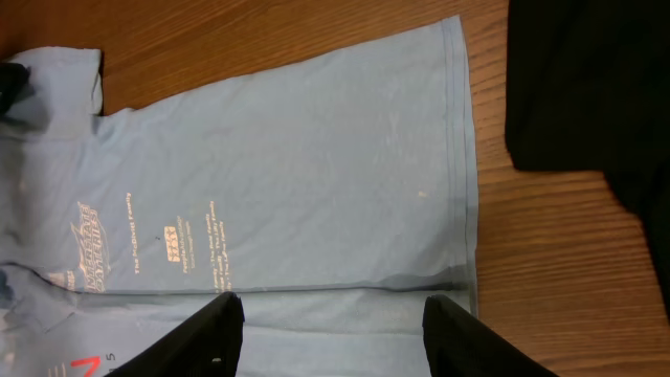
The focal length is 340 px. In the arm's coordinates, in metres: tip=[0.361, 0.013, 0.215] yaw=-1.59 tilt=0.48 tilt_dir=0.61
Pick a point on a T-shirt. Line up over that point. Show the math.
T-shirt: pixel (285, 181)
Going straight down, the gripper lands at: (405, 215)
Offset right in the image ≈ -0.122 m
Offset up in the image ≈ 0.030 m
Image right, in the arm's axes = (cos(yaw), sin(yaw)) = (cos(-1.59), sin(-1.59)) = (-0.019, -1.000)
Image up, in the arm's axes = (-sin(yaw), cos(yaw)) = (1.000, -0.019)
Move = offset right · image right + offset up · image up = -0.122 · (-0.019, -1.000) + 0.030 · (1.000, -0.019) = (0.032, 0.121) m
Goal = tip + move = (0.361, 0.013) + (0.032, 0.121) = (0.393, 0.134) m
Distance to move = √(0.032² + 0.121²) = 0.125 m
Lined up before moving (within 0.02 m)? 0.125 ≥ 0.02, so no
